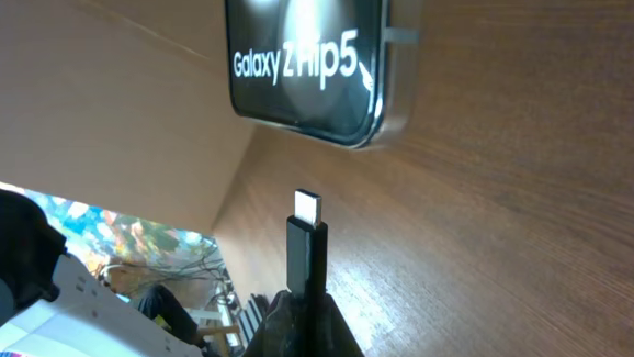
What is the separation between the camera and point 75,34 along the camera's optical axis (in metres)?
0.62

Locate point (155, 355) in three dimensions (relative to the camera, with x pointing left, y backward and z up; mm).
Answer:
(149, -322, -162)

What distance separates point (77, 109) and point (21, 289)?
1.815ft

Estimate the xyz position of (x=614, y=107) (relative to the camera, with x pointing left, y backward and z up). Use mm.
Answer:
(-230, -277, 55)

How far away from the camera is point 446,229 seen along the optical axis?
363 mm

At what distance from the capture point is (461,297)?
1.077 feet

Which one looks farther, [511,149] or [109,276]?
[109,276]

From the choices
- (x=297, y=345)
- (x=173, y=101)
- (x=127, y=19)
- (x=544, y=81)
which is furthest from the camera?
(x=173, y=101)

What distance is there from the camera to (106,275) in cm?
211.8

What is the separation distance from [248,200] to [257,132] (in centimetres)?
17.7

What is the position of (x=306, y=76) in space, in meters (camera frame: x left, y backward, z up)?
(0.002, -0.067, 0.019)

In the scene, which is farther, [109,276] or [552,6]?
[109,276]

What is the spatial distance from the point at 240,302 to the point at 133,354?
0.37 m

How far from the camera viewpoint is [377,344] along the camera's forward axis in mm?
387

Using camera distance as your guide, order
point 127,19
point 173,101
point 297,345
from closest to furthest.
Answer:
point 297,345, point 127,19, point 173,101

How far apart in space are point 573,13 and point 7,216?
1.622 feet

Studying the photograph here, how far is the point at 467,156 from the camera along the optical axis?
37.0 cm

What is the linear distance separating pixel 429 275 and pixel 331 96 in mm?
341

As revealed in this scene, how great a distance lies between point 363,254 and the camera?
0.45 meters

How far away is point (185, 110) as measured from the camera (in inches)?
30.06

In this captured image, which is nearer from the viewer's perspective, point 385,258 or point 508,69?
point 508,69

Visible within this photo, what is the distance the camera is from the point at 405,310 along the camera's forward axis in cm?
37.3

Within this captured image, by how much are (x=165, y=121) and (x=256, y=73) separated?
739 millimetres
